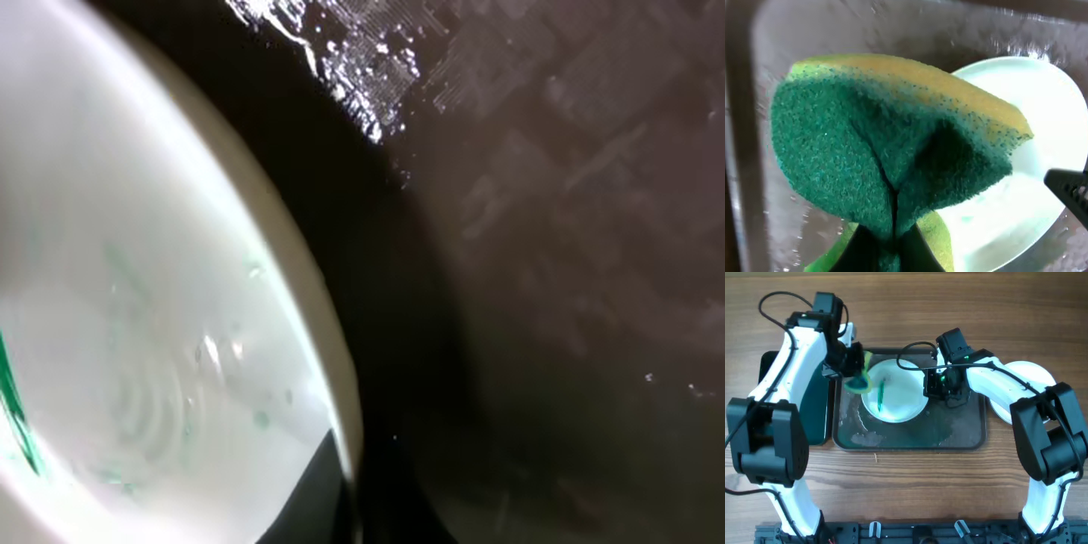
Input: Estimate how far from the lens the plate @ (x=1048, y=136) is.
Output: 0.210 m
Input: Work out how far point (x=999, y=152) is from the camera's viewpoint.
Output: 0.065 m
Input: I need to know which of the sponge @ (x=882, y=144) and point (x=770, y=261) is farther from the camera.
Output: Point (x=770, y=261)
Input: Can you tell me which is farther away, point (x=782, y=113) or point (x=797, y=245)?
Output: Point (x=797, y=245)
